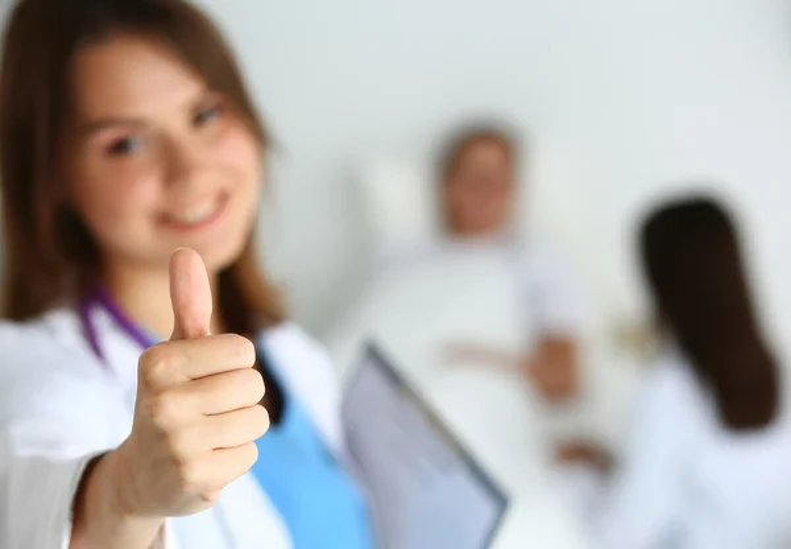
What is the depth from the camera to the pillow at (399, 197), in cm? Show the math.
Edge pixels: (384, 156), (384, 248)
Actual span across the line of sight ≈ 22.0 cm
Span in the image = 248 - 156 = 92 px
Focal length ≈ 730 px
Distance from the camera = focal length × actual span / span in the image = 730 × 22.0 / 92 = 174.6 cm
